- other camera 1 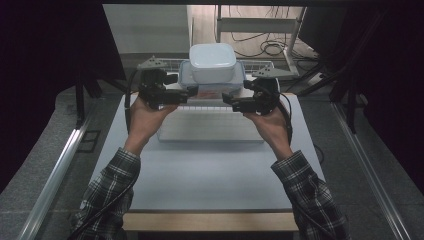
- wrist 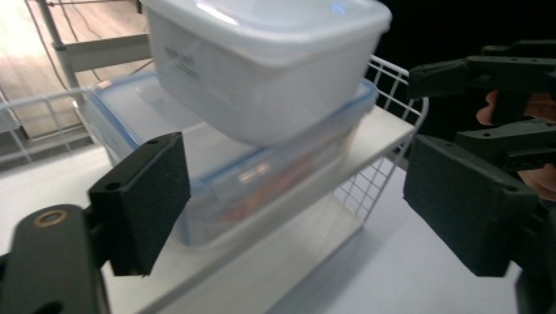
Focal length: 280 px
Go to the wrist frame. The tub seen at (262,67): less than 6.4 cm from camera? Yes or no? No.
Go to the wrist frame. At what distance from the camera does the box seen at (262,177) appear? Approximately 17.0 cm.
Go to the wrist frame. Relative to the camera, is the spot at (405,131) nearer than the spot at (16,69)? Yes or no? Yes.
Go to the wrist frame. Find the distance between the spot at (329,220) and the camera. Somewhere near 44.2 cm.
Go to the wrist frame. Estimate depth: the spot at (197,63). That's 15.3 cm.
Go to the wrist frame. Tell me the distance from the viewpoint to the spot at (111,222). Its depth is about 6.7 cm.
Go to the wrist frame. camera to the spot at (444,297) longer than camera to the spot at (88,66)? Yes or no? No.
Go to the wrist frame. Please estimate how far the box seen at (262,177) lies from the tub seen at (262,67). Close to 6.6 cm.
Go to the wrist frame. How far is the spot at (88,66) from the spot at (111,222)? That's roughly 173.3 cm.
